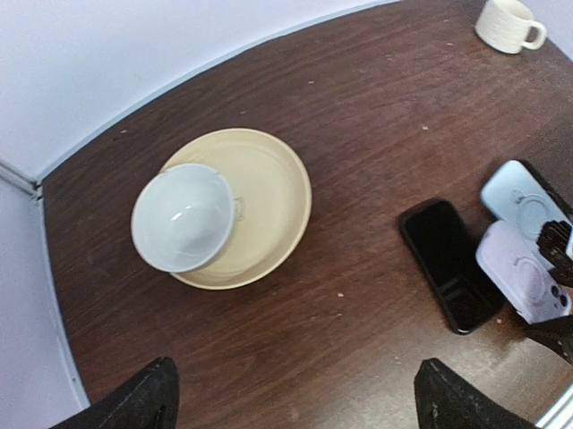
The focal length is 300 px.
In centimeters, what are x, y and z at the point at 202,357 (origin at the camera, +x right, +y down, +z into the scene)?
(-10.3, 15.0, 30.6)

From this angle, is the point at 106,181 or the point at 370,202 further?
the point at 106,181

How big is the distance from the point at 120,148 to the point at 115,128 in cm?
5.4

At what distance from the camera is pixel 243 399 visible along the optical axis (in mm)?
287

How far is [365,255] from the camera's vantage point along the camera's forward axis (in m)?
0.327

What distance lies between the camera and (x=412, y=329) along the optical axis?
0.969ft

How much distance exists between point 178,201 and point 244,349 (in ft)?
0.601

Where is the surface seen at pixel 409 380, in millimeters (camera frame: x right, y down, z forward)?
(123, 168, 277)

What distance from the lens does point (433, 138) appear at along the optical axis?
1.206ft

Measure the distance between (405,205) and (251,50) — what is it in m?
0.364

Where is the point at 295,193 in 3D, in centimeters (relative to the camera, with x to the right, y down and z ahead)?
(0.1, -3.4, 34.2)

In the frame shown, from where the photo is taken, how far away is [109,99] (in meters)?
0.419

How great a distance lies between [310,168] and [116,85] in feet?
1.164

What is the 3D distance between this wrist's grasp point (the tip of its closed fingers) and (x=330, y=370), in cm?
22.5

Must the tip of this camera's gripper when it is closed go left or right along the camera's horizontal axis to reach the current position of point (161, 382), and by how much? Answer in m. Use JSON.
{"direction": "left", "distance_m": 0.044}

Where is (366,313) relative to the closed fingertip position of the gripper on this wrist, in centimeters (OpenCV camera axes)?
(7.6, 4.3, 21.4)

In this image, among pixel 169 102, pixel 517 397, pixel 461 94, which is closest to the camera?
pixel 517 397

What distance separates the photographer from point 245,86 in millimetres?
428

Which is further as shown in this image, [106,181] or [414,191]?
[106,181]

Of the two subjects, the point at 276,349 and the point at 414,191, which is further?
the point at 414,191

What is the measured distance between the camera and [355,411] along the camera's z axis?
0.895 feet

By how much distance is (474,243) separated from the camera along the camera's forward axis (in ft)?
1.010

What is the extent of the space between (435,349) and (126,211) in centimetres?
42.7

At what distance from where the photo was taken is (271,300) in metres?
0.321

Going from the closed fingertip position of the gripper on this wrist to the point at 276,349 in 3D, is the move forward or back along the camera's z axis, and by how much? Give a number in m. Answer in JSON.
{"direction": "forward", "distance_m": 0.210}

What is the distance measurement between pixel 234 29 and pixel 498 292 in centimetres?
55.0

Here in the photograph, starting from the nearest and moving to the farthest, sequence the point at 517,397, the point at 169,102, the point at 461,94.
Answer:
1. the point at 517,397
2. the point at 461,94
3. the point at 169,102
